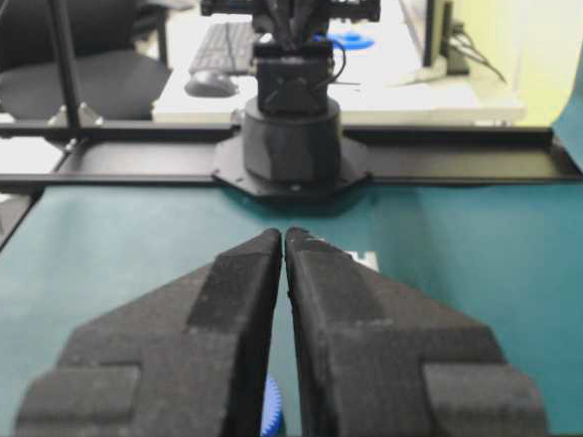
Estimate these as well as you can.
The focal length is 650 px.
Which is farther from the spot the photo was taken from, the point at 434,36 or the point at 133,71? the point at 133,71
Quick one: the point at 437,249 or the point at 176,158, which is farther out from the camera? the point at 176,158
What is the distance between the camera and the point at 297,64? 623 mm
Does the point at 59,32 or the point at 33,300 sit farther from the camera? the point at 59,32
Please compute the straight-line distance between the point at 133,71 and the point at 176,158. 1203 mm
